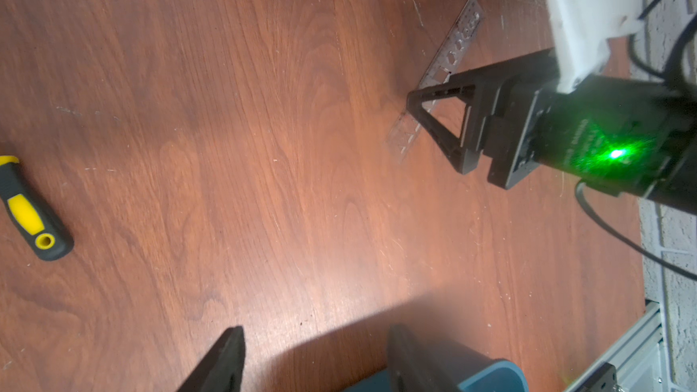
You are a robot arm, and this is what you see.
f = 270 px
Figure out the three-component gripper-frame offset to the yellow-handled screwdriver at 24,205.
Left 16.9 cm, up 0.6 cm, forward 6.8 cm.
